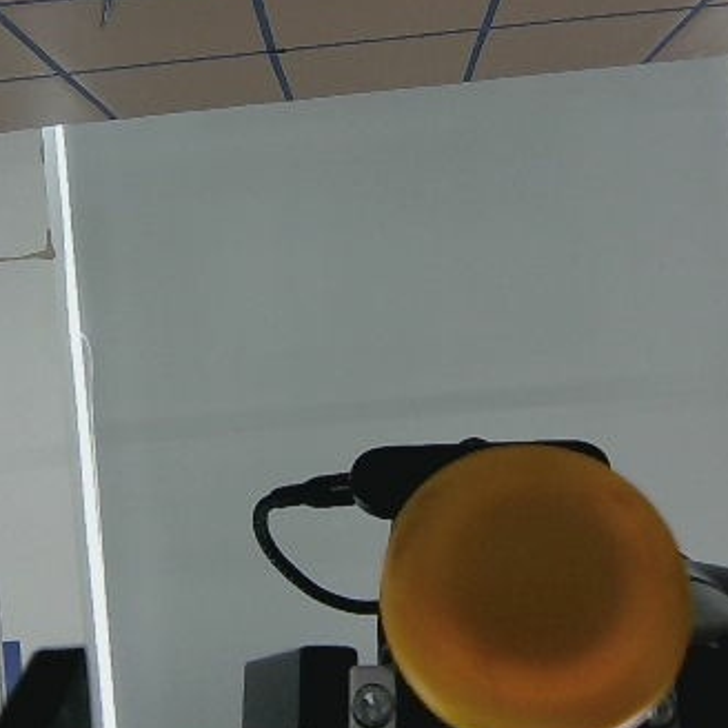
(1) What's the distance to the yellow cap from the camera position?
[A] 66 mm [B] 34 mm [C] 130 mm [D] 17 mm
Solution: C
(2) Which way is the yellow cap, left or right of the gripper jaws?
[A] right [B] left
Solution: A
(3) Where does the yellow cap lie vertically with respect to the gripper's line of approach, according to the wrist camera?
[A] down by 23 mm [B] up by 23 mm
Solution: B
